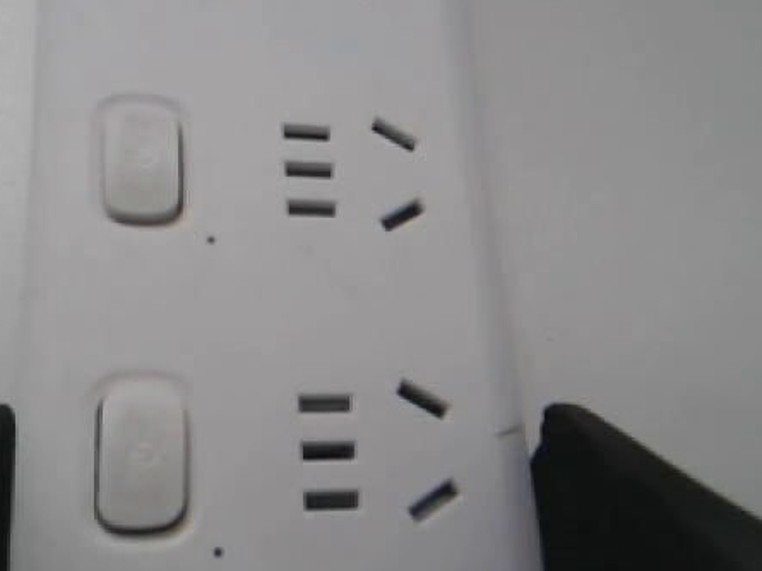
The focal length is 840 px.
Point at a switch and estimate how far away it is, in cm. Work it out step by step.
Location: (144, 420)
Endpoints: (142, 379), (142, 530)
Span in pixels = 530 - 379 = 151 px
Real span: about 1.9 cm
Distance = focal length * real span / span in pixels = 840 * 1.9 / 151 = 10.6 cm
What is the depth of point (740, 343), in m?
0.161
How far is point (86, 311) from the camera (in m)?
0.112
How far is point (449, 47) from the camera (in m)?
0.138
